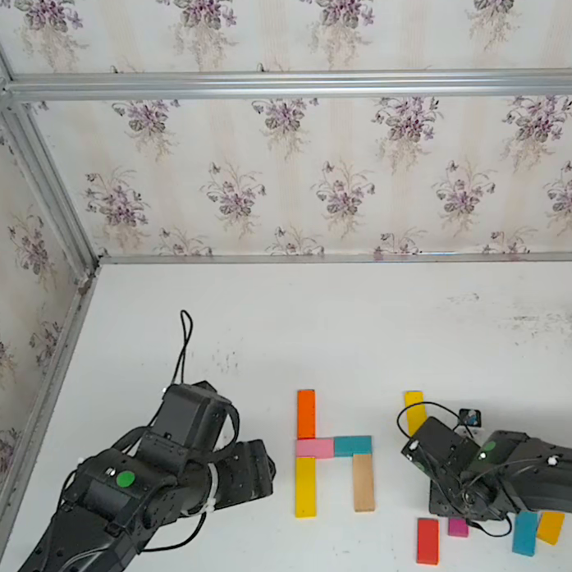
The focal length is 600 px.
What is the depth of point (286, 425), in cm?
98.0
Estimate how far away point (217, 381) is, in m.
1.058
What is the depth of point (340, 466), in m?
0.941
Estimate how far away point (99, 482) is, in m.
0.512
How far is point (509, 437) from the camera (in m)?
0.665
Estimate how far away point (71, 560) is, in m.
0.464
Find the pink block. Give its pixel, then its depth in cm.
(304, 446), 96.1 cm
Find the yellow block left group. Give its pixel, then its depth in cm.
(306, 469), 93.3 cm
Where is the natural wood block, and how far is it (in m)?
(364, 472), 0.925 m
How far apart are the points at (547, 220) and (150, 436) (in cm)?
92.0
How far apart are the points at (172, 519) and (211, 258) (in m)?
0.791
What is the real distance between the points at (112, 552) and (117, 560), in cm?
1.3
